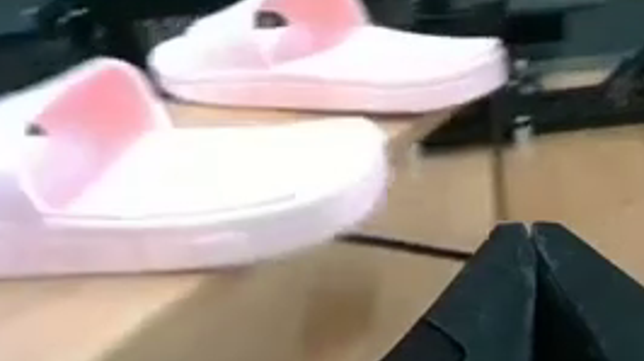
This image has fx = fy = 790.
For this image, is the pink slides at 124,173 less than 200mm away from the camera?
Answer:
no
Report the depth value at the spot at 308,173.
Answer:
306mm
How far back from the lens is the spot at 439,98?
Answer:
409mm
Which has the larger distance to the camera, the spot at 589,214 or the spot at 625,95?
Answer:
the spot at 625,95
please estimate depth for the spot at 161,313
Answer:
297mm
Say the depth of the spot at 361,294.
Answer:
556mm
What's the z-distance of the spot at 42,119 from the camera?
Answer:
341mm
